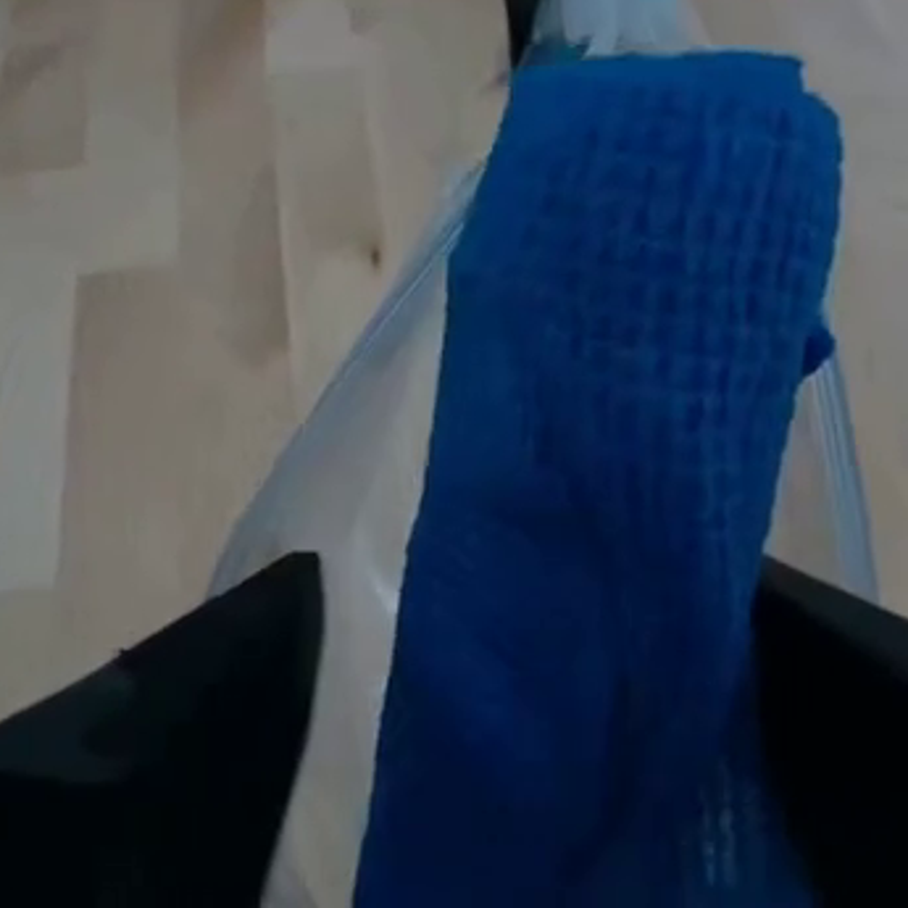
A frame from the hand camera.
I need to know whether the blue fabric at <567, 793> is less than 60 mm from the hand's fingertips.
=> Yes.
